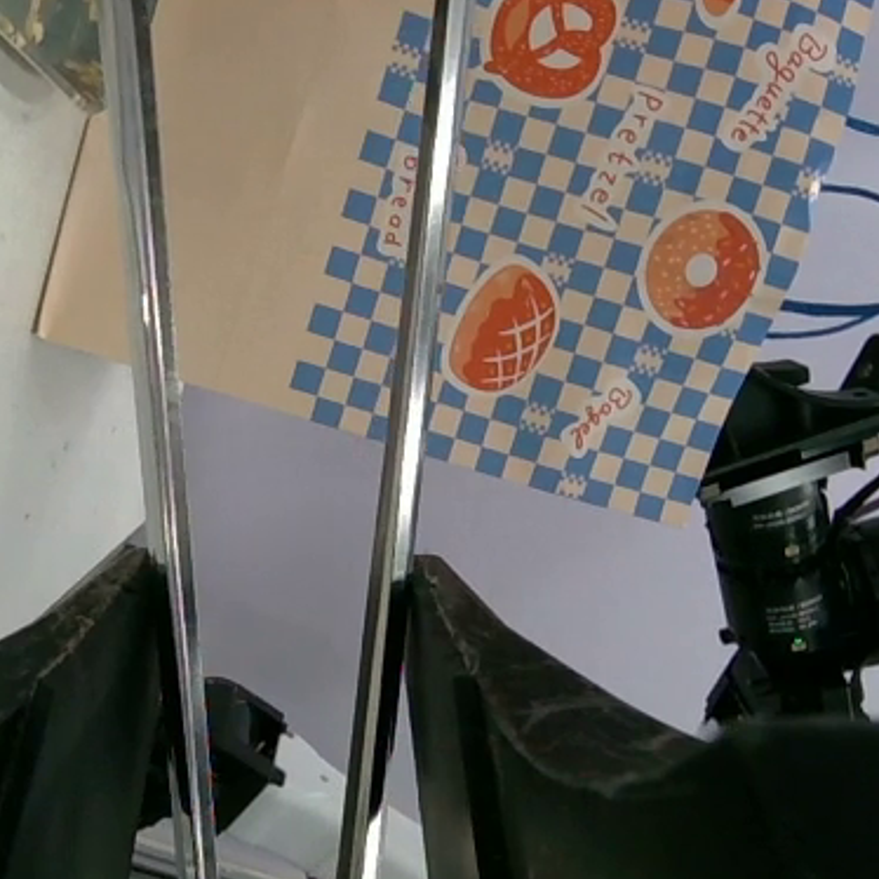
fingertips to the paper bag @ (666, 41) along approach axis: 10.6 in
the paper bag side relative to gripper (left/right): right
